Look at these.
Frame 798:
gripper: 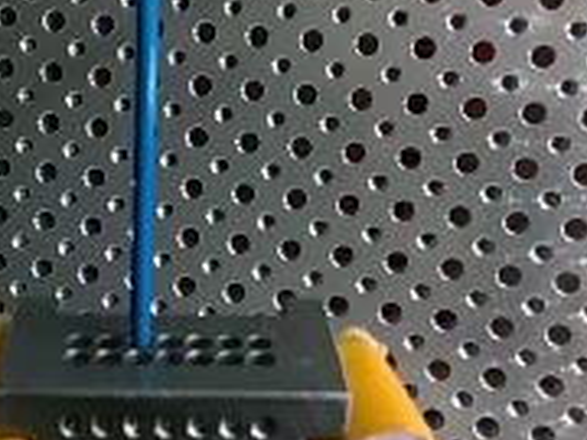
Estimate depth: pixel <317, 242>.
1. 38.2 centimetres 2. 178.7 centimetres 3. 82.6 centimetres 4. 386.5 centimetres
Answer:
1. 38.2 centimetres
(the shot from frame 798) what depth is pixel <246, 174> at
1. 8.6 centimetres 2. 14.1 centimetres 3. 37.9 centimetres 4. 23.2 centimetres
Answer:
3. 37.9 centimetres
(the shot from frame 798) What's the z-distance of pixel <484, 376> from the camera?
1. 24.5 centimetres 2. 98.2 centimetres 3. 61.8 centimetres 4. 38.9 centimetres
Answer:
4. 38.9 centimetres
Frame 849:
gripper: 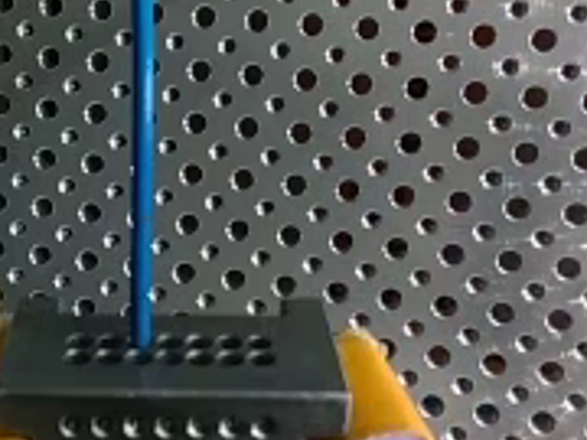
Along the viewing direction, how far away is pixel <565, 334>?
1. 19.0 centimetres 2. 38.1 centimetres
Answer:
2. 38.1 centimetres
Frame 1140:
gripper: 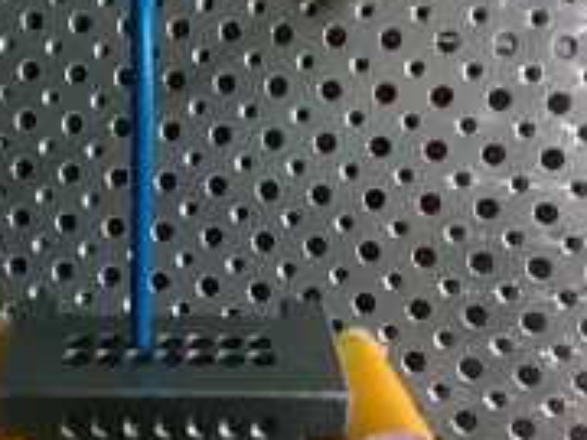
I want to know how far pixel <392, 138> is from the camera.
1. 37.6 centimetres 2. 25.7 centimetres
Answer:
1. 37.6 centimetres
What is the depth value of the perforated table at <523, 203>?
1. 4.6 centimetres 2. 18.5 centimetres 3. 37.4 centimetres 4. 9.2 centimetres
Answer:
3. 37.4 centimetres
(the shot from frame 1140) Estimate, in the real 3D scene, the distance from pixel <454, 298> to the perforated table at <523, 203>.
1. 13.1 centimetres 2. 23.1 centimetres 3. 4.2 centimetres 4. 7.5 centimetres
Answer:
3. 4.2 centimetres
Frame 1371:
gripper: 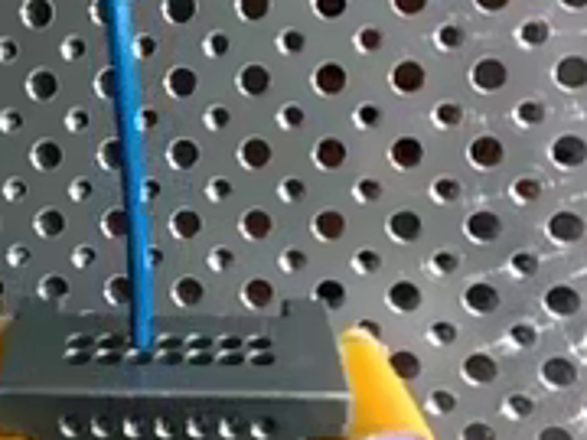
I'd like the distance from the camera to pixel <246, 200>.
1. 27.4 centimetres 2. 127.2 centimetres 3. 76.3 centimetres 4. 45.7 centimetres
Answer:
1. 27.4 centimetres
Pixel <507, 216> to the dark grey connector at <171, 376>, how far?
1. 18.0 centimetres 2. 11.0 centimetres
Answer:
1. 18.0 centimetres
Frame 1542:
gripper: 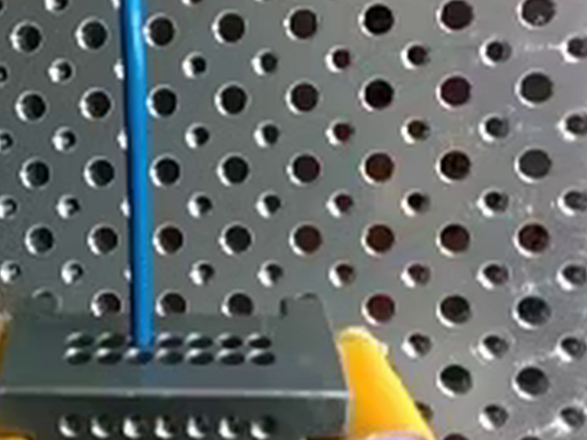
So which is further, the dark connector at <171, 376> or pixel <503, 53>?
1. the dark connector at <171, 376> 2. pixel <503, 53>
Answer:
2. pixel <503, 53>
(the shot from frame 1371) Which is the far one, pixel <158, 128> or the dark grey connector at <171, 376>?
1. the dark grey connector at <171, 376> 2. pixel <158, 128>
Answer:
2. pixel <158, 128>
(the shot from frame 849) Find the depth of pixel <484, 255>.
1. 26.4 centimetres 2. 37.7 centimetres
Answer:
2. 37.7 centimetres
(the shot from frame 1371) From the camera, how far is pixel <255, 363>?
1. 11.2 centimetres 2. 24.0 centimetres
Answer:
1. 11.2 centimetres
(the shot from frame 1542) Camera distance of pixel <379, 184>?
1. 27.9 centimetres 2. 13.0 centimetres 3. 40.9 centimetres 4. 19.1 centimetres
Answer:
1. 27.9 centimetres
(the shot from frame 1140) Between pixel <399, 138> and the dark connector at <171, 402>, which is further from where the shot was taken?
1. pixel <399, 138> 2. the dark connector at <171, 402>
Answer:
1. pixel <399, 138>
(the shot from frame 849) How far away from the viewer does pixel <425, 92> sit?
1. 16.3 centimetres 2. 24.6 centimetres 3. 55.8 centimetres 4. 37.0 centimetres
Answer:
4. 37.0 centimetres
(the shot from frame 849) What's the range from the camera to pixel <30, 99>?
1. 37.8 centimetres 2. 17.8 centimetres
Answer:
1. 37.8 centimetres
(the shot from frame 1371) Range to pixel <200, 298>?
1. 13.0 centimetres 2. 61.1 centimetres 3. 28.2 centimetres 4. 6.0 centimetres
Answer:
3. 28.2 centimetres
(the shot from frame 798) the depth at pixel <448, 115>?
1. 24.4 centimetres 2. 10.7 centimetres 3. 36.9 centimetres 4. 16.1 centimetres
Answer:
3. 36.9 centimetres
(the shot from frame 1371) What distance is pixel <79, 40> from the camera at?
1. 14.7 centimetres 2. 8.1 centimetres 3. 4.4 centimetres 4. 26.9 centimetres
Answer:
4. 26.9 centimetres
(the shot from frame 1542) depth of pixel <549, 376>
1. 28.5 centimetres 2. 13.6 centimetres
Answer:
1. 28.5 centimetres
